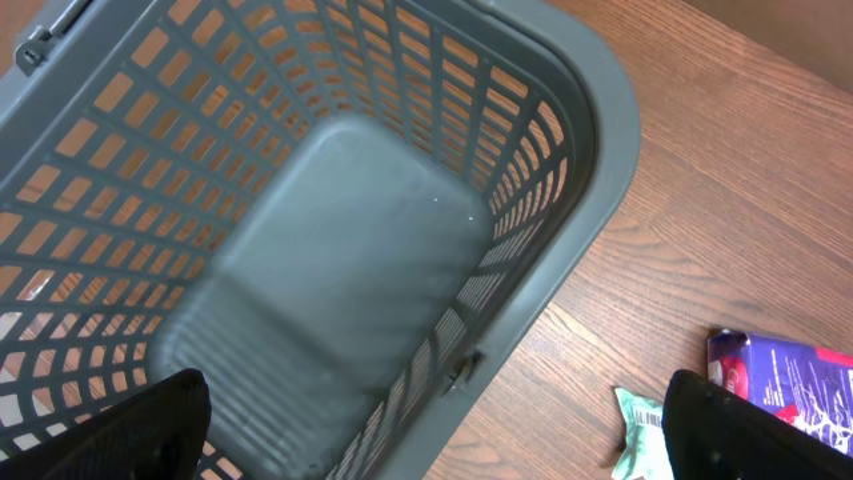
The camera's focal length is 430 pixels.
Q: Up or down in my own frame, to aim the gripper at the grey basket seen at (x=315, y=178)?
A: Down
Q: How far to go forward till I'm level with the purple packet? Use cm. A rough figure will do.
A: 22 cm
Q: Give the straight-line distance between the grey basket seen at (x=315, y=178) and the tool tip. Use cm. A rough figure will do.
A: 41 cm
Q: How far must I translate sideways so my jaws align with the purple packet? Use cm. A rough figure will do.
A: Right: 32 cm
